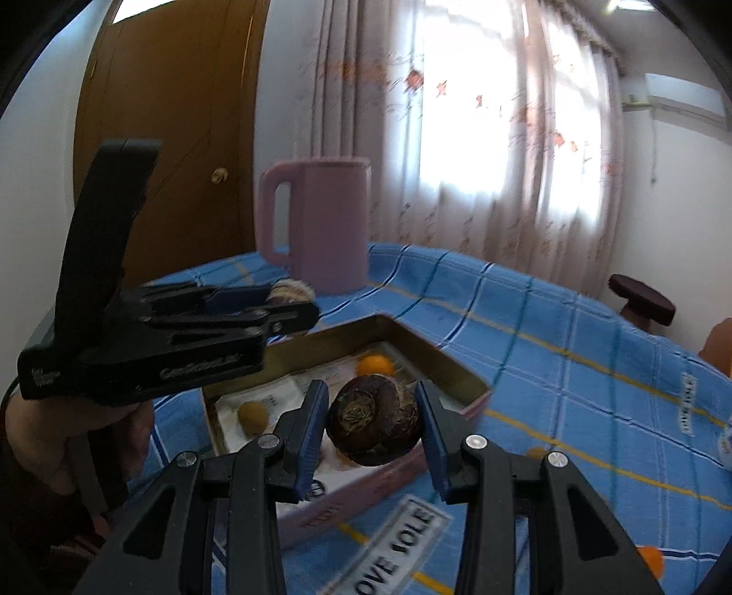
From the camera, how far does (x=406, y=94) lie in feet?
2.768

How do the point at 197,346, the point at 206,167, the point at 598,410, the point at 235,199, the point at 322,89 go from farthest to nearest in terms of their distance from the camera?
the point at 235,199, the point at 206,167, the point at 322,89, the point at 598,410, the point at 197,346

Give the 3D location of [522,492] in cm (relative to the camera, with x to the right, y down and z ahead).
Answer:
(4.4, 5.2, 6.0)

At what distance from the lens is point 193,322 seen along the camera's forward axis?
10.8 cm

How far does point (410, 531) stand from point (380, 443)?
0.105m

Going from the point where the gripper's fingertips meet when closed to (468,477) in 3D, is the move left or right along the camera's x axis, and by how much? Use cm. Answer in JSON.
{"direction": "right", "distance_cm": 2.7}

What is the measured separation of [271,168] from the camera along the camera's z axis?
339mm

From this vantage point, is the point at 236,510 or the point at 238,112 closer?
the point at 236,510

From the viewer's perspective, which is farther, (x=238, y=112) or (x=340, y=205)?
(x=238, y=112)

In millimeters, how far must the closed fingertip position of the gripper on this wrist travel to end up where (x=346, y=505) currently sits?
75

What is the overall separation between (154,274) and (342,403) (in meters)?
1.122

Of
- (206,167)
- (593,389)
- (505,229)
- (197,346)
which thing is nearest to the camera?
(197,346)

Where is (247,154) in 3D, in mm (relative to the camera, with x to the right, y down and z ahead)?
(-456, -603, 862)

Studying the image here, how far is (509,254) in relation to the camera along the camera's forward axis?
1.276 m

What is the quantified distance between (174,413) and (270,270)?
330 mm

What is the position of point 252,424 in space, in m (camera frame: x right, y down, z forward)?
(-0.089, 0.084, 0.190)

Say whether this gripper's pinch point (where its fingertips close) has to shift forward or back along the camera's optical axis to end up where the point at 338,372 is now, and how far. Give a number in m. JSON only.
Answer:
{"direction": "forward", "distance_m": 0.148}

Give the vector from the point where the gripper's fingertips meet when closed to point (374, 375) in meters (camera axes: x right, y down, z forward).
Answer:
(0.001, -0.012, -0.018)

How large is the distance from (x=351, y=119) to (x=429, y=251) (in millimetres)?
706

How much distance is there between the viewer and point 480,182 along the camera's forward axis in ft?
3.695

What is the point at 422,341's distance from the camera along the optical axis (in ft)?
0.858

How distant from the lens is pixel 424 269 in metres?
0.458

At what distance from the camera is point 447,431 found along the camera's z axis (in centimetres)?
8.3

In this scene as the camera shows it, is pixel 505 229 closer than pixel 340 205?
No

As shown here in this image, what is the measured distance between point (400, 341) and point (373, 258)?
271 millimetres

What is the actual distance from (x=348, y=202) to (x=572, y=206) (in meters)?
1.775

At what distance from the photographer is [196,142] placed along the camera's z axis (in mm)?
733
